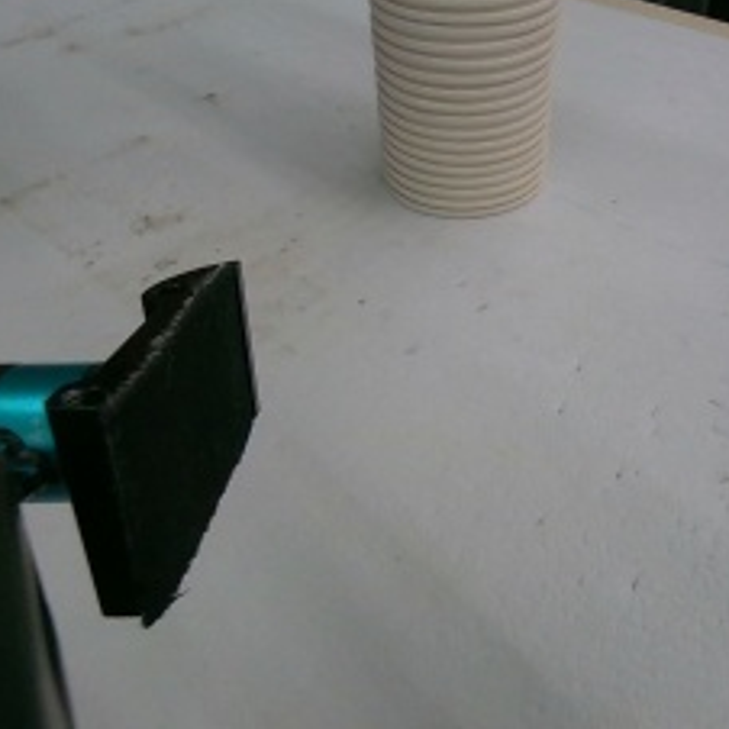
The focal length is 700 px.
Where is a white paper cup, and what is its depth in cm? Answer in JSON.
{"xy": [466, 8], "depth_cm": 23.3}
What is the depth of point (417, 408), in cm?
22.1
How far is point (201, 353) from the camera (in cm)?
9.4
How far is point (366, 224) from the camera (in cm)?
29.1
